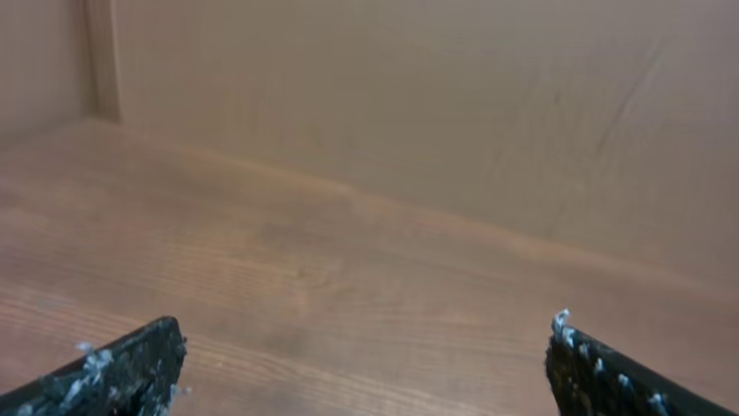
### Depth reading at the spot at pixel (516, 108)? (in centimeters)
58.9 centimeters

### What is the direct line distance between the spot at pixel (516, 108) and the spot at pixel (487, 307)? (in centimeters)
31.5 centimeters

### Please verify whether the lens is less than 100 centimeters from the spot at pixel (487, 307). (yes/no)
yes

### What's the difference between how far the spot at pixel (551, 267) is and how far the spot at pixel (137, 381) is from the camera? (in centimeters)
52.5 centimeters

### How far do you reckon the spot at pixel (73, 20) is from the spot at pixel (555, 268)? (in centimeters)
90.9 centimeters

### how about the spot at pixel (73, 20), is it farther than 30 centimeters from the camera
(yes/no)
yes

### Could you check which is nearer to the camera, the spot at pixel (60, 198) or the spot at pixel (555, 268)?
the spot at pixel (60, 198)

